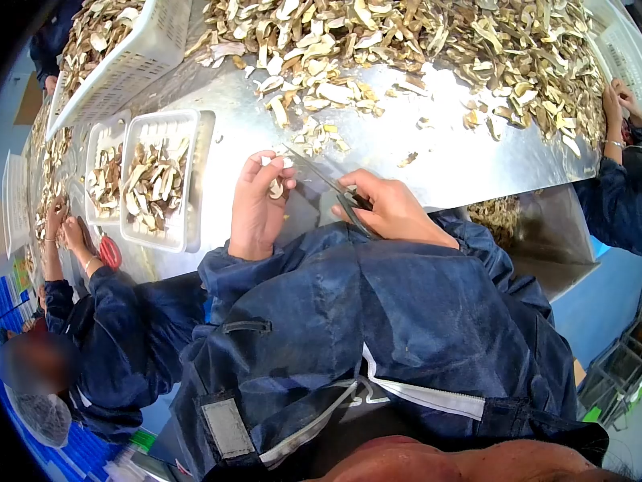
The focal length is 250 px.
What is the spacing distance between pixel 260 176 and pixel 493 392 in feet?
1.09

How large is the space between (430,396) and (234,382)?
163mm

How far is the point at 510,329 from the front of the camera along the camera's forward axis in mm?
145

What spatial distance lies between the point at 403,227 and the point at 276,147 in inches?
9.29

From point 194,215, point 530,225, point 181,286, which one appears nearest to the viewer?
point 194,215

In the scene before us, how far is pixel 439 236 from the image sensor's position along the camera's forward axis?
284mm

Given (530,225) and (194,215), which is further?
(530,225)

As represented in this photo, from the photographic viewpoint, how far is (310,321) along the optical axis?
0.20m

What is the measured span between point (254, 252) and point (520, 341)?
12.33 inches

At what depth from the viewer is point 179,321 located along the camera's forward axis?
61.4cm

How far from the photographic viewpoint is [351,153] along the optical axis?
0.36m

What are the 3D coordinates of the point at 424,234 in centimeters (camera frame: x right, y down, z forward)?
(12.3, -0.8, 27.8)

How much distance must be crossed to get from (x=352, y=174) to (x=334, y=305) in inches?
7.09

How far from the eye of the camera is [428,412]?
12.2 cm

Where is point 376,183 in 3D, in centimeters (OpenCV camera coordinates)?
(6.5, -6.8, 28.3)

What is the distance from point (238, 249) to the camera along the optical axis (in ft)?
1.02

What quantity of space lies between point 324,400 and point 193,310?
64.3 cm

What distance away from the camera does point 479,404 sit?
4.16 inches

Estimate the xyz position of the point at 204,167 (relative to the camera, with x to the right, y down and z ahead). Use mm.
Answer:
(-211, -129, 394)

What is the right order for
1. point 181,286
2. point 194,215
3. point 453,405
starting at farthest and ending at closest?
point 181,286 > point 194,215 > point 453,405

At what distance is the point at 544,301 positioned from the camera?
9.30 inches
